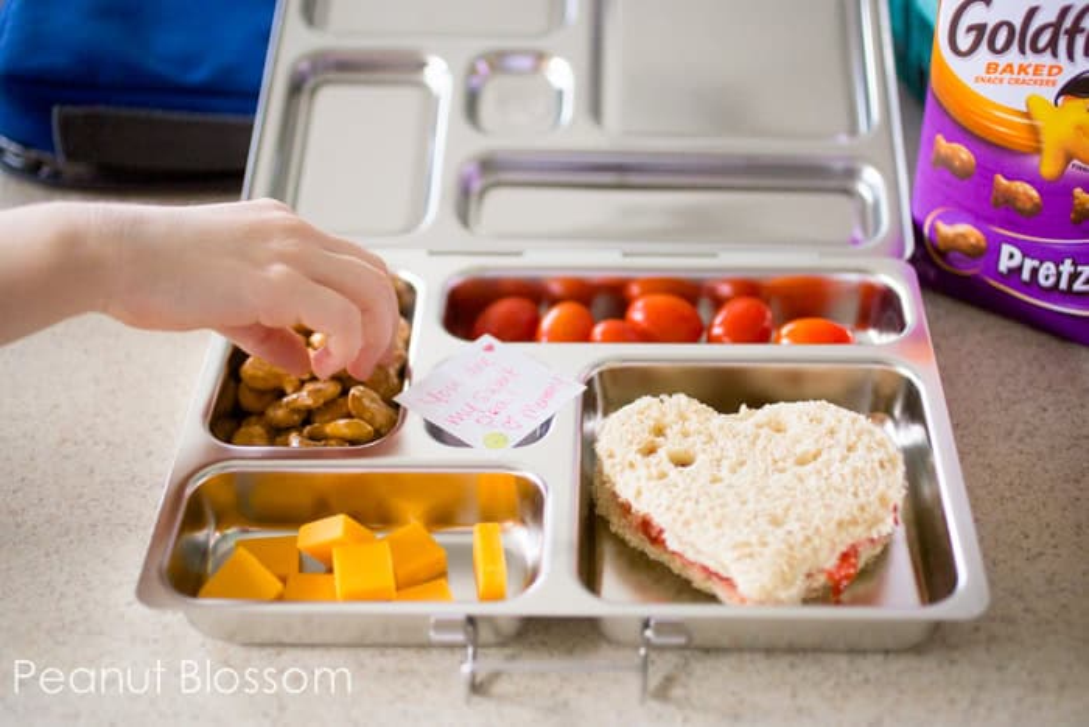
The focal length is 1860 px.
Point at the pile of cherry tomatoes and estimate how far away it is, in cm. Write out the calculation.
Pixel: (644, 310)
Endpoints: (448, 307), (850, 329)
Span in the image = sqrt((850 - 448)^2 + (329 - 307)^2) = 403 px
True span: about 15.0 cm
Depth = focal length * true span / span in the image = 1860 * 15.0 / 403 = 69.2 cm
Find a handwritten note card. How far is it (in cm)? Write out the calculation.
Pixel: (489, 394)
Endpoints: (395, 399), (584, 388)
Span in the image = sqrt((584 - 395)^2 + (399 - 388)^2) = 189 px
True span: about 6.5 cm
Depth = focal length * true span / span in the image = 1860 * 6.5 / 189 = 64.0 cm
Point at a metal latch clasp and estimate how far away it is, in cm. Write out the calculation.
Pixel: (562, 667)
Endpoints: (437, 642), (686, 642)
Span in the image = 686 - 437 = 249 px
True span: about 7.5 cm
Depth = focal length * true span / span in the image = 1860 * 7.5 / 249 = 56.0 cm
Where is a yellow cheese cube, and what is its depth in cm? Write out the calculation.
Pixel: (241, 579)
Endpoints: (207, 579), (279, 579)
Span in the image = 279 - 207 = 72 px
True span: about 2.3 cm
Depth = focal length * true span / span in the image = 1860 * 2.3 / 72 = 59.4 cm
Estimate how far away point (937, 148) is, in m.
0.670
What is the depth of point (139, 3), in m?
0.783
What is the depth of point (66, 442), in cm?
66.1
